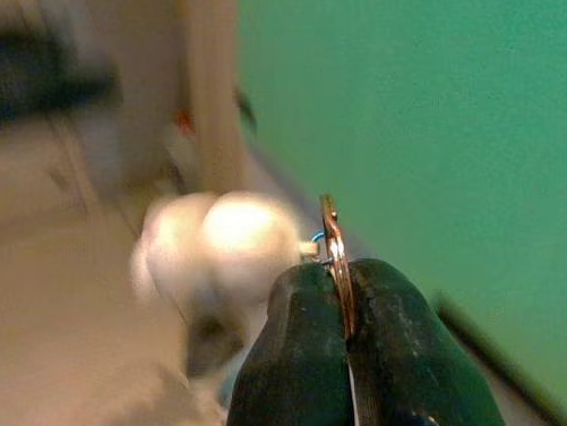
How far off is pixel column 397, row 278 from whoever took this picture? 8.1 centimetres
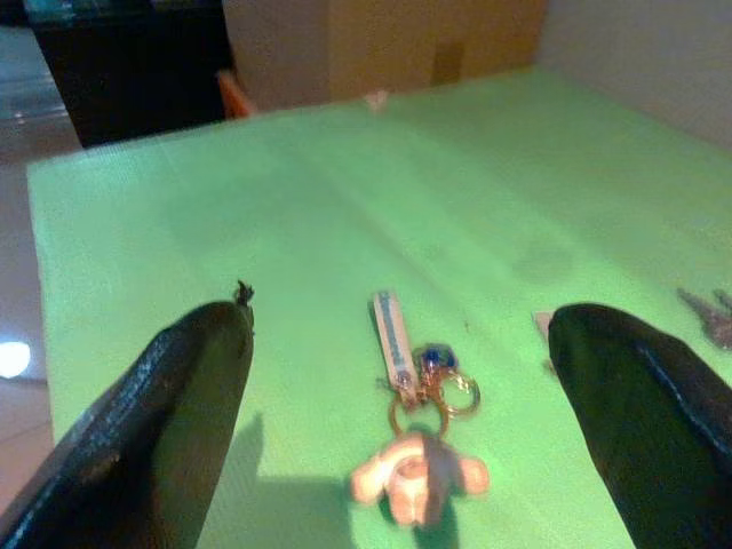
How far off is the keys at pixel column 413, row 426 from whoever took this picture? 20.9 centimetres
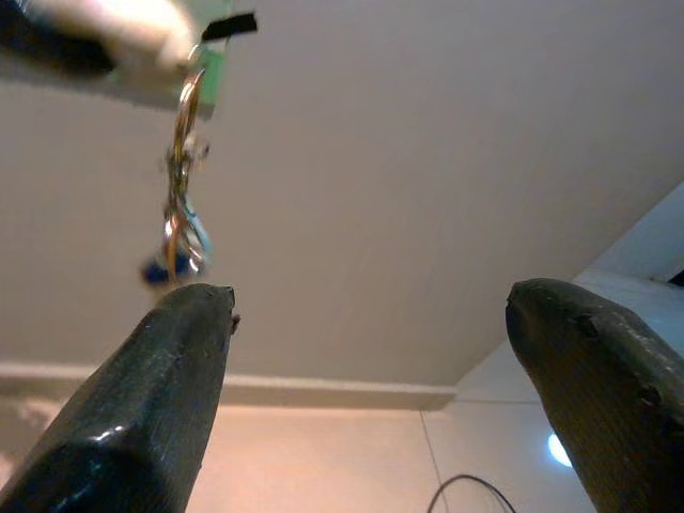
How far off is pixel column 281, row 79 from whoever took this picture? 42.6 centimetres
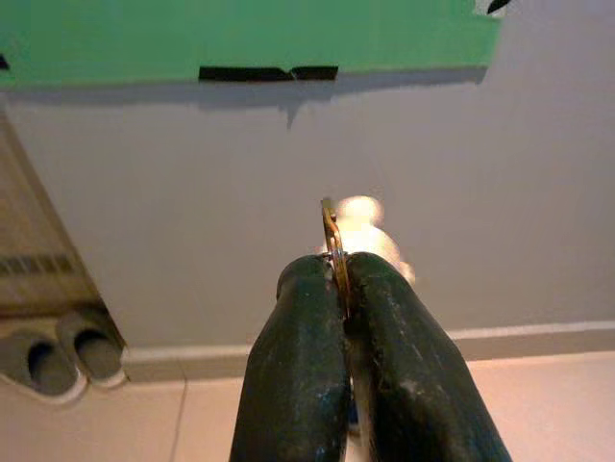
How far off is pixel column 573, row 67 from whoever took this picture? 47.0 centimetres
